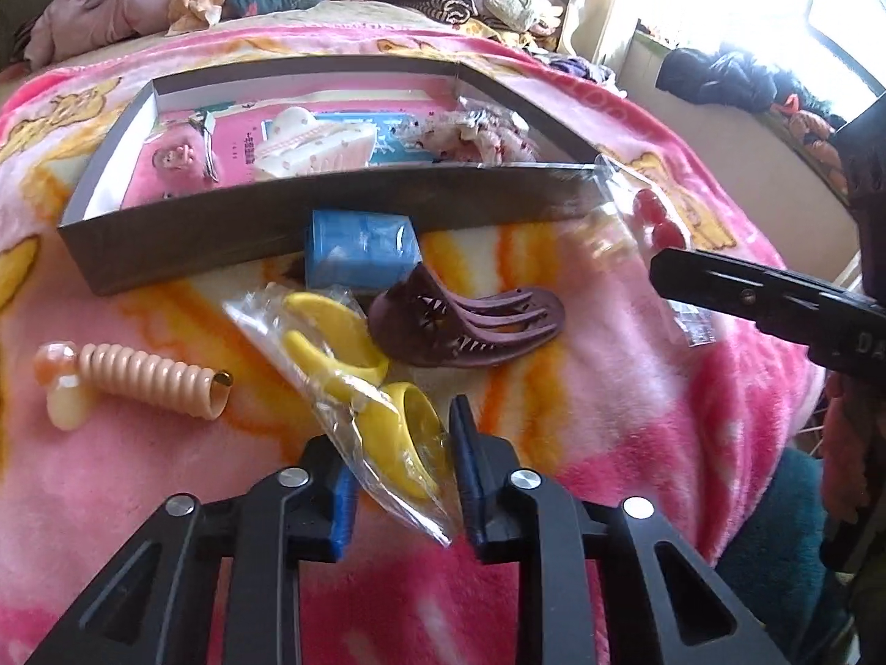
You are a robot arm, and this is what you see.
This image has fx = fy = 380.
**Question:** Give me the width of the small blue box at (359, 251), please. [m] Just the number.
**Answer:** 0.044

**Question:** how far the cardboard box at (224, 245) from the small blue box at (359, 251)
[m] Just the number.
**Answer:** 0.058

